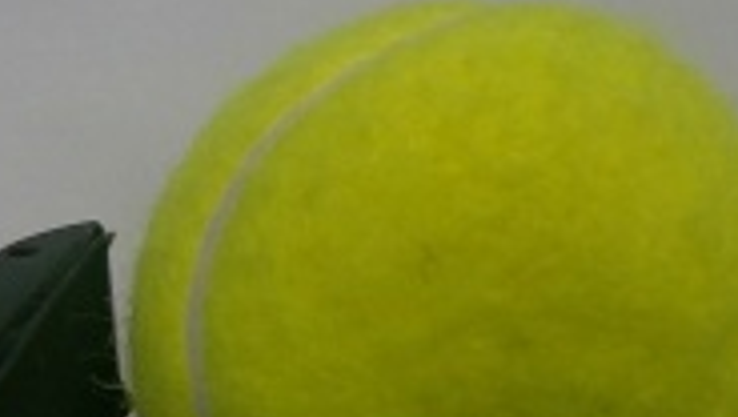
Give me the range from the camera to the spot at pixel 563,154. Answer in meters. 0.062 m
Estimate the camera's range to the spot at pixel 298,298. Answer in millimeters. 67 mm
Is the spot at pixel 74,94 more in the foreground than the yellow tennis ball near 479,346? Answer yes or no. no
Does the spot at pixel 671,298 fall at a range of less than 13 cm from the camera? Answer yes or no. yes
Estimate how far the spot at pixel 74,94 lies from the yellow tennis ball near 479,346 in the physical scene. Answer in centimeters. 11.7 cm
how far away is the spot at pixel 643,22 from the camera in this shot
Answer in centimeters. 17.0 cm
